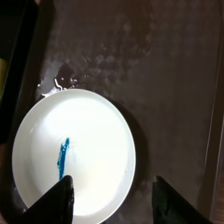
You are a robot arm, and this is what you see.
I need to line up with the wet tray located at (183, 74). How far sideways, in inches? Right by 3.6 in.
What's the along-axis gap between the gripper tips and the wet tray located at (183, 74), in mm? 187 mm.
